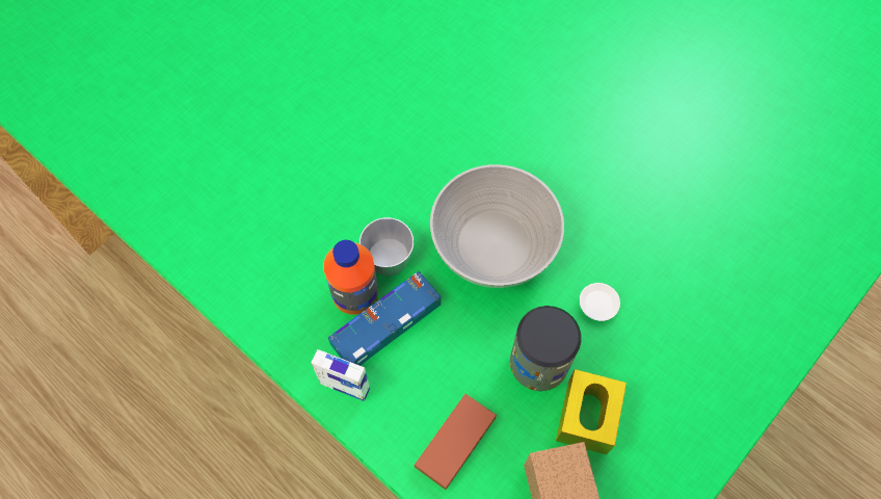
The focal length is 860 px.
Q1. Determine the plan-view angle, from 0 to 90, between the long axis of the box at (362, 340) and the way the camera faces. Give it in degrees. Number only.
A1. 51

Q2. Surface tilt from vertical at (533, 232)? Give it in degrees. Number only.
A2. 42

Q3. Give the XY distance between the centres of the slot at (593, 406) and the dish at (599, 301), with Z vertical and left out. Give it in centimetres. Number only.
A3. 15.0

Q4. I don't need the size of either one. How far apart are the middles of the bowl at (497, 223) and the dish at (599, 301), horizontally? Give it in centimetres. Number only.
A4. 15.7

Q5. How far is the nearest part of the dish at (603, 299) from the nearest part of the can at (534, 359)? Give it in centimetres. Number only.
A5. 5.0

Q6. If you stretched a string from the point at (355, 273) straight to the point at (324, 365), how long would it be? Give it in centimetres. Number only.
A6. 11.3

